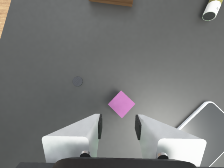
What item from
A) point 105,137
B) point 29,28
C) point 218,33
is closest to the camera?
point 105,137

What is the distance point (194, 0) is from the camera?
0.752 feet

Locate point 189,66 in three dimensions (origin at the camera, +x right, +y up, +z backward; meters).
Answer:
(0.143, 0.032, -0.206)

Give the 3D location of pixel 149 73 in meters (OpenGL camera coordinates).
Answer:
(0.071, 0.019, -0.208)

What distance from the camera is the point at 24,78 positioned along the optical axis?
8.70 inches

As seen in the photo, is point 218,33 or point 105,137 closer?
point 105,137

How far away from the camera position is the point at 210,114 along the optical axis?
182 mm

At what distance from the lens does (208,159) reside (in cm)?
17.1

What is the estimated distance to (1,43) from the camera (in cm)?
23.8

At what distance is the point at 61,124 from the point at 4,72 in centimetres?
16.1

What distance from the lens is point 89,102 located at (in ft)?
0.673

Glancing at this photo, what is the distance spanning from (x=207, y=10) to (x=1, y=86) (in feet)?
1.382

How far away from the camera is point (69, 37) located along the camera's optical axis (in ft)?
0.758

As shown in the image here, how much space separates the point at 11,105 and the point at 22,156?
0.094 metres

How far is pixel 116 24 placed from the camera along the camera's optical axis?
0.754ft

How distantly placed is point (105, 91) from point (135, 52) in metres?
0.095
